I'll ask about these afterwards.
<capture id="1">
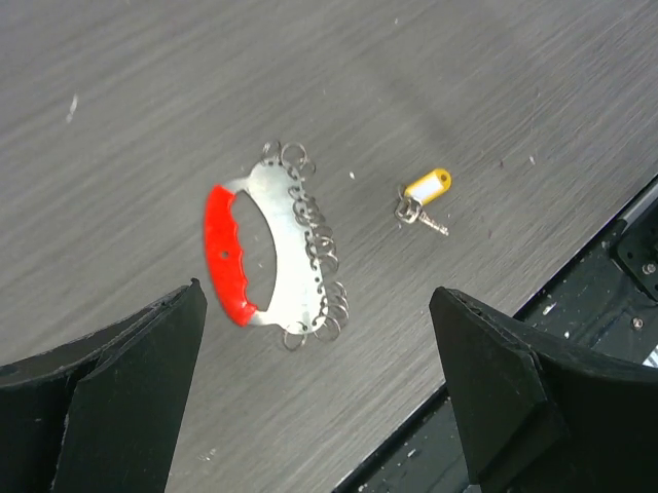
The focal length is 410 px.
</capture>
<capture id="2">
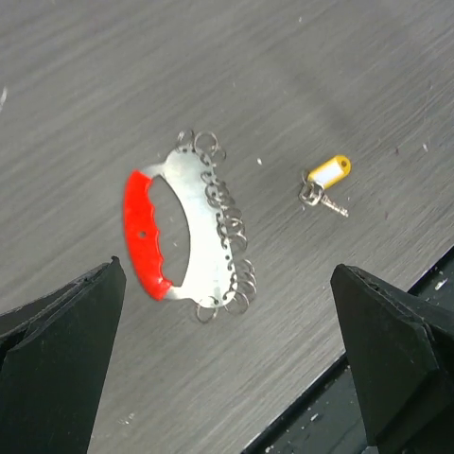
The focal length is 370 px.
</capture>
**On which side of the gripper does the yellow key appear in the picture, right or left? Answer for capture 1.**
right

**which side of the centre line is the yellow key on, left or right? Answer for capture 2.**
right

